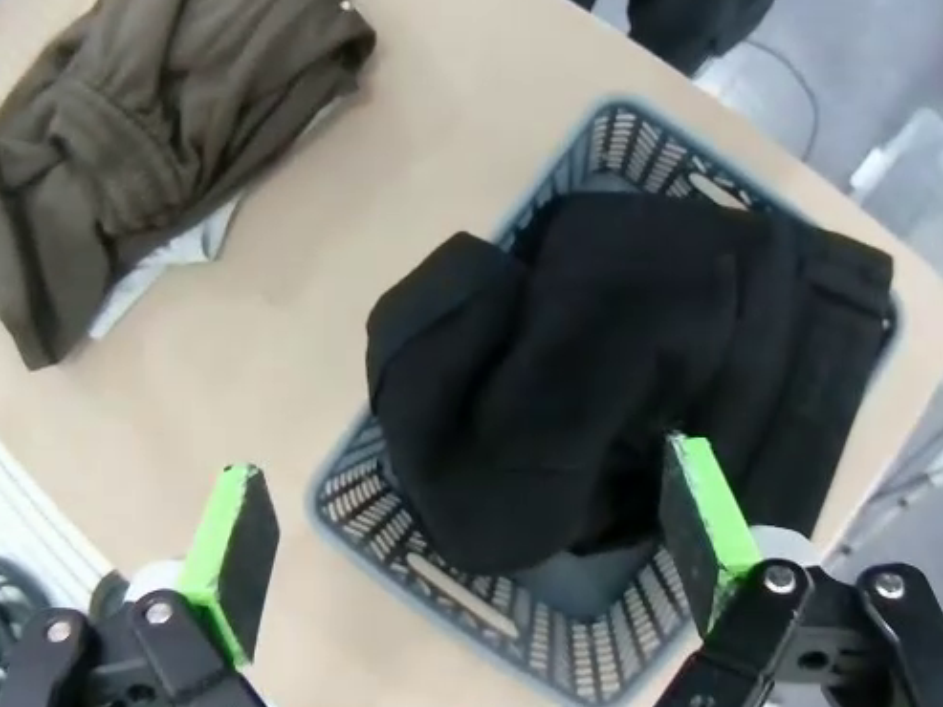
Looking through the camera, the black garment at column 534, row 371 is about 325 mm away.
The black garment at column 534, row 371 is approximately 176 mm in width.
